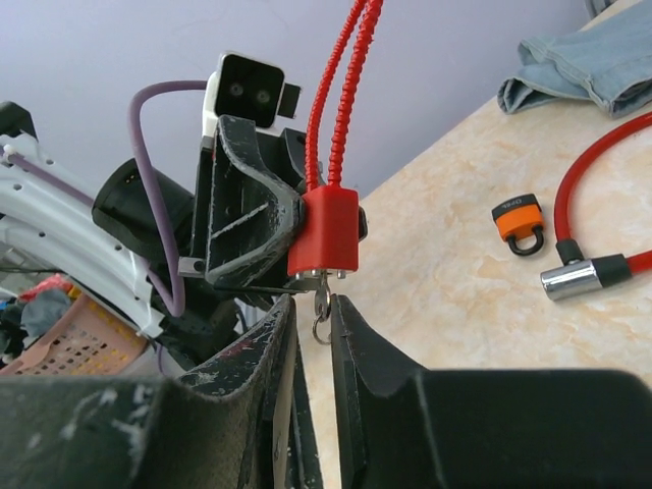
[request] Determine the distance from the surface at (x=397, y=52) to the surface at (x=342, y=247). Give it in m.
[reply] 0.626 metres
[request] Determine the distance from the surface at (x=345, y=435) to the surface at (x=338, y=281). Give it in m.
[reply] 0.486 metres
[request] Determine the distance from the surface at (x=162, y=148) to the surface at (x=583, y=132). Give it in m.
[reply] 0.611 metres
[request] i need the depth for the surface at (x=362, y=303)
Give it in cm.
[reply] 50.4 centimetres
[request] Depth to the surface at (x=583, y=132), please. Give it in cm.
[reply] 45.9 centimetres
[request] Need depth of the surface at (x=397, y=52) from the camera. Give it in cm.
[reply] 66.4 centimetres
